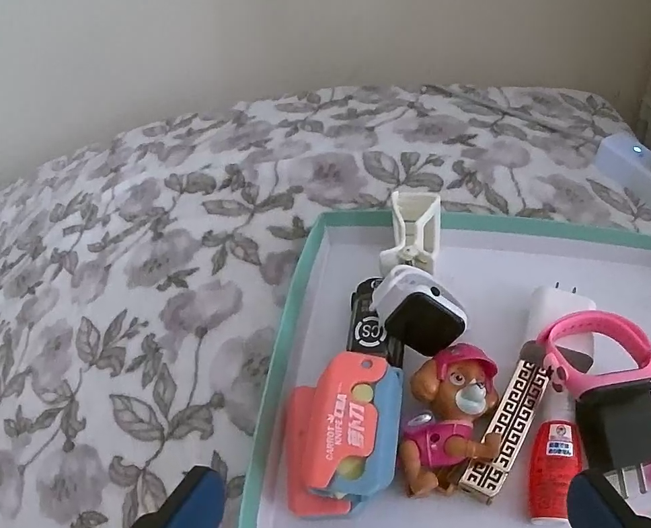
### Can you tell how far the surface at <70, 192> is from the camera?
506 millimetres.

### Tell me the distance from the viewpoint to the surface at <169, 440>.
235 millimetres.

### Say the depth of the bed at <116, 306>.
326 millimetres.

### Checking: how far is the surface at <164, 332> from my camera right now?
295 millimetres.

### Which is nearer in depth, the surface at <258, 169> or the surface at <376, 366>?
The surface at <376, 366>.

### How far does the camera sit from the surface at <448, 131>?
407 millimetres.

